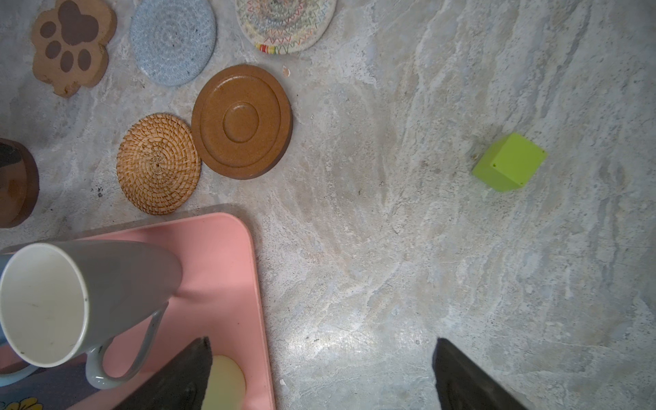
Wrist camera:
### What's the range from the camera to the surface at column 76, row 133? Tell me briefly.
Maybe 289 mm.

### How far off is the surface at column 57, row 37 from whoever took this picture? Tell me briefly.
Estimated at 289 mm.

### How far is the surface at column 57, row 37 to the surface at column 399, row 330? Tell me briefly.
Around 515 mm.

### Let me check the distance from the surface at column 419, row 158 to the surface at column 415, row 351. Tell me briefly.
Just about 169 mm.

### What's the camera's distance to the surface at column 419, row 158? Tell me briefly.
217 mm or so.

